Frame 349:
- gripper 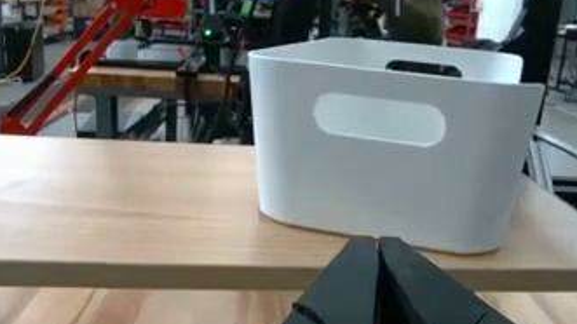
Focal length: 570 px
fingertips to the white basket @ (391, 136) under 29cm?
yes
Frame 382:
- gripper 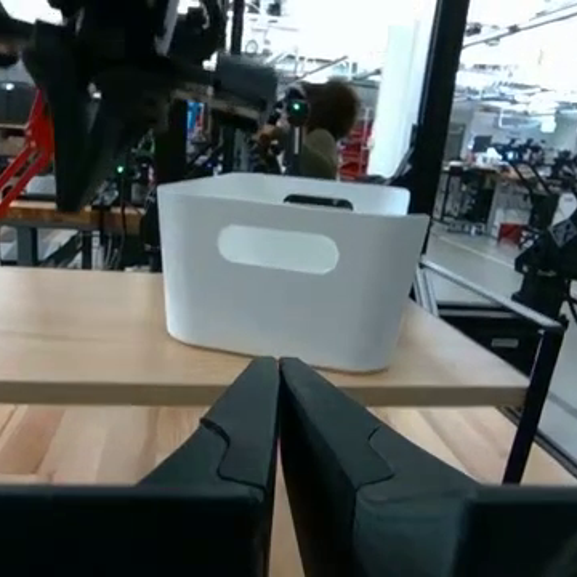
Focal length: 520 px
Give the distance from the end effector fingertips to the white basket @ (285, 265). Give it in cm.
14.7cm
